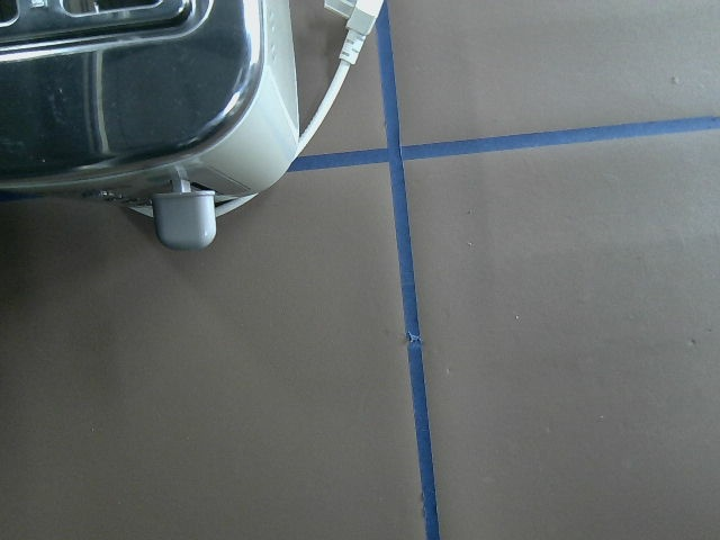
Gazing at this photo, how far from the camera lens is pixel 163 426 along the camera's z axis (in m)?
0.377

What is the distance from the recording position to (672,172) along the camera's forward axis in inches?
14.92

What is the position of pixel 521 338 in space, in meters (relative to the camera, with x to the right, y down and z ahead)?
(0.117, 0.047, 0.382)

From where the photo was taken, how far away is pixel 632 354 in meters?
0.385

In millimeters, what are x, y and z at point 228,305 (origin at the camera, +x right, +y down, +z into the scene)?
(-94, 23, 374)

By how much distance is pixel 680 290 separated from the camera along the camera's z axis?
1.259ft

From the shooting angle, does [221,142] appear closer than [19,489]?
Yes

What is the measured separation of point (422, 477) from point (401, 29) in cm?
32.2

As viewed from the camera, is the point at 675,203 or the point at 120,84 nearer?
the point at 120,84

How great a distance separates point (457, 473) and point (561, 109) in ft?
0.899

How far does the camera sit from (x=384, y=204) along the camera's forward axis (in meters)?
0.374

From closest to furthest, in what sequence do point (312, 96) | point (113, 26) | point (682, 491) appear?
point (113, 26) → point (312, 96) → point (682, 491)

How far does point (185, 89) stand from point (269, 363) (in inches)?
9.08

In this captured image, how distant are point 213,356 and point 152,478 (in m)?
0.100

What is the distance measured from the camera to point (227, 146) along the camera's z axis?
0.209m

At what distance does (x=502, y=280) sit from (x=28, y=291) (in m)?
0.337

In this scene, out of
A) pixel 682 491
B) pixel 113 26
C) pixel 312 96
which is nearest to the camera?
pixel 113 26

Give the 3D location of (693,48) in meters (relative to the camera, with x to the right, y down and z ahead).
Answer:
(0.240, -0.162, 0.375)

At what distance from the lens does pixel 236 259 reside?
0.372 meters

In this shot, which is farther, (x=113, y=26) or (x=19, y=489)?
(x=19, y=489)

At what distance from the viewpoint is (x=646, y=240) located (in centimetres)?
38.1

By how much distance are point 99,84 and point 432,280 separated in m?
0.252

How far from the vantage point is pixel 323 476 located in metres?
0.382
